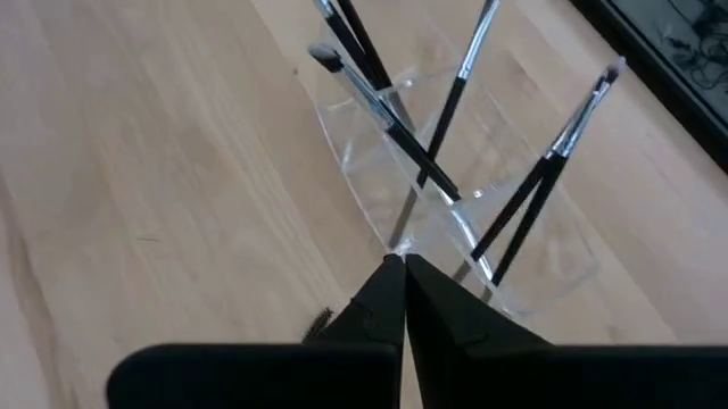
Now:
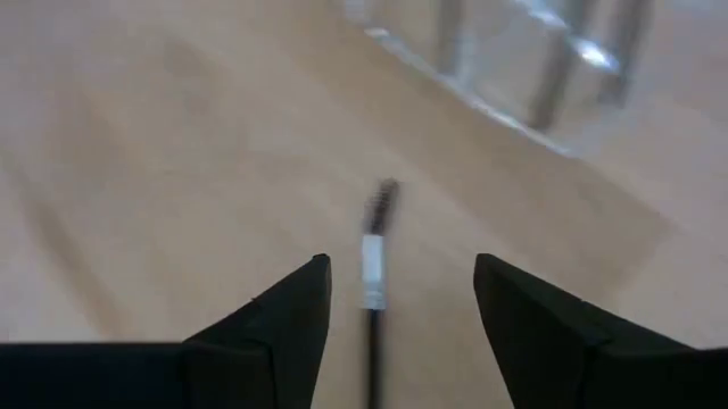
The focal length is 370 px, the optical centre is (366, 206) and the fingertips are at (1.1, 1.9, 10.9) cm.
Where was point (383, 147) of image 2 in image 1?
[332, 282]
